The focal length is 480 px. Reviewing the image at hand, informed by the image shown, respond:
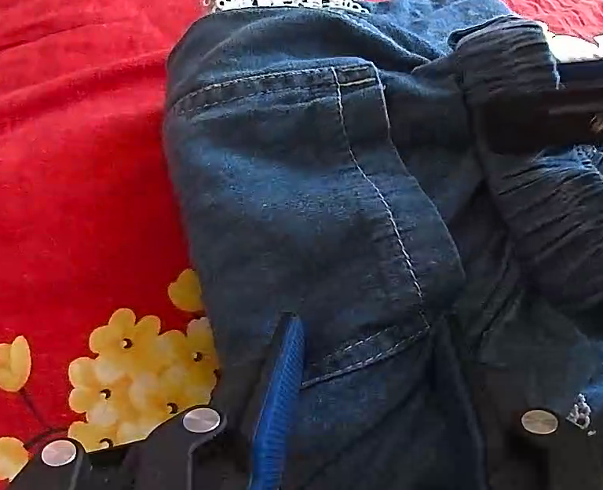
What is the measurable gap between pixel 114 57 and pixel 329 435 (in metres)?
0.208

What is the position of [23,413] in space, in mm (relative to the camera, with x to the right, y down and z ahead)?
(-93, 56, 133)

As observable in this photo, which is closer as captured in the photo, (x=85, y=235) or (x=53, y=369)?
(x=53, y=369)

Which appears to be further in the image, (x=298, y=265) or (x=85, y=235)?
(x=85, y=235)

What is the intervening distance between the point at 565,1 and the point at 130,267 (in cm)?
35.4

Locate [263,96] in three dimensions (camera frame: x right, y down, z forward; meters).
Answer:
(-0.013, -0.046, 0.146)

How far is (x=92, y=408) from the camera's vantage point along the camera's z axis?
0.137 meters

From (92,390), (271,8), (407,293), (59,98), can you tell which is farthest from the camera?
(59,98)

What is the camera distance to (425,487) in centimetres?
10.2

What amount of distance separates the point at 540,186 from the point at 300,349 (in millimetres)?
77

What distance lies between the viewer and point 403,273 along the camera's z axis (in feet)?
0.395

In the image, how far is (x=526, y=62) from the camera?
132 millimetres

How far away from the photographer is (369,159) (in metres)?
0.139

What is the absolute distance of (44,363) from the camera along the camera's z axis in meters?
0.141

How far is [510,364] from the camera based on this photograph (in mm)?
112

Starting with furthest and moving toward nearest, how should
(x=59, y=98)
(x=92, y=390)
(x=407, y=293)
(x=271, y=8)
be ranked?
(x=59, y=98) → (x=271, y=8) → (x=92, y=390) → (x=407, y=293)

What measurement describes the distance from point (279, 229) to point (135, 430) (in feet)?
0.252

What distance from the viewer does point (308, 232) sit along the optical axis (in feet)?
0.423

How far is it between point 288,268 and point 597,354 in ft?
0.304

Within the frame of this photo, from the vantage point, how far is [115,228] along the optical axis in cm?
16.7

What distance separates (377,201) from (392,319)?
0.110 ft

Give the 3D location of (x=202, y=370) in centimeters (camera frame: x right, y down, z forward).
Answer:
(-3.2, 3.9, 14.5)

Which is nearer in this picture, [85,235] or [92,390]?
[92,390]
